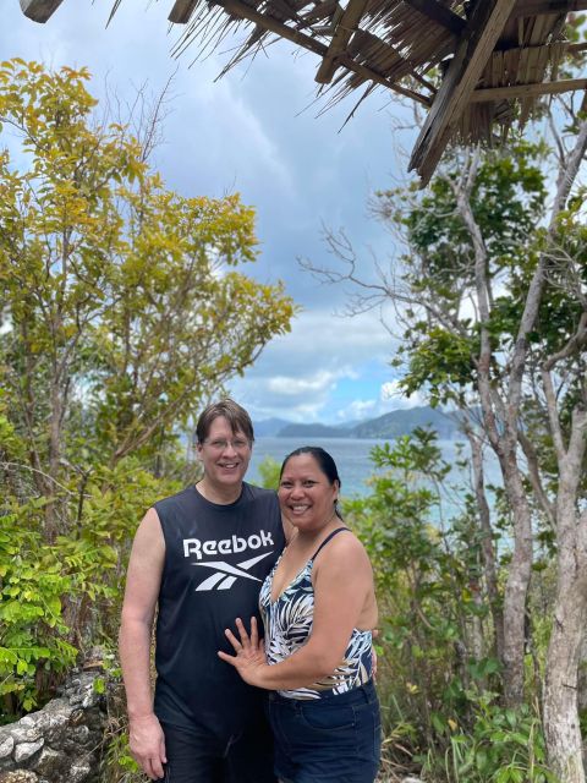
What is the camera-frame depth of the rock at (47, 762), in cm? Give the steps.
Opposite edges: (49, 747), (49, 782)
True size parallel to the image plane ≈ 16.1 cm
Apparent size = 782 − 747 = 35 px
Focal length ≈ 660 px
Distance = focal length × true size ÷ apparent size = 660 × 16.1 ÷ 35 = 303.6 cm
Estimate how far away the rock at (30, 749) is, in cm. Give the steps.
Opposite edges: (13, 753), (43, 746)
True size parallel to the image plane ≈ 13.3 cm
Apparent size = √((43 − 13)² + (753 − 746)²) = 31 px
Distance = focal length × true size ÷ apparent size = 660 × 13.3 ÷ 31 = 283.2 cm
